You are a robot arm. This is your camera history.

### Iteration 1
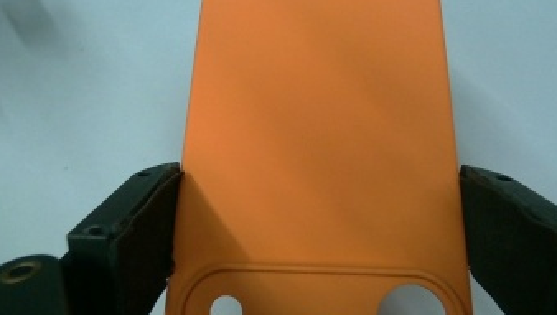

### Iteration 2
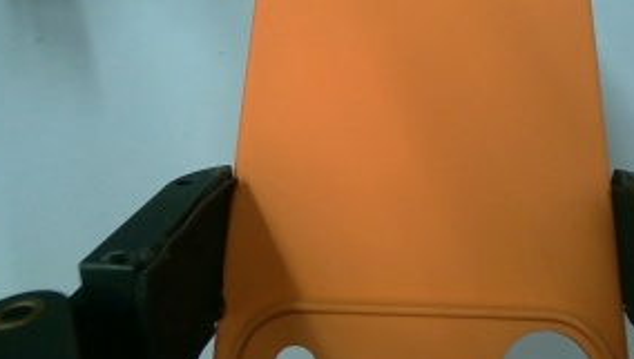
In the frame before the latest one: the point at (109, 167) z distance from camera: 18.1 cm.
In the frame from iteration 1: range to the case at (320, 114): 8.8 cm.
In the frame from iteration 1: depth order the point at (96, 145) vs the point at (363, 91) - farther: The point at (96, 145).
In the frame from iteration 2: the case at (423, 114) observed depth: 8.6 cm.
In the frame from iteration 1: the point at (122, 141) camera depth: 18.6 cm.
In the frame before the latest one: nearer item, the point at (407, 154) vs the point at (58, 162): The point at (407, 154).
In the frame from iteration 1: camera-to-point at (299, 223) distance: 8.0 cm.
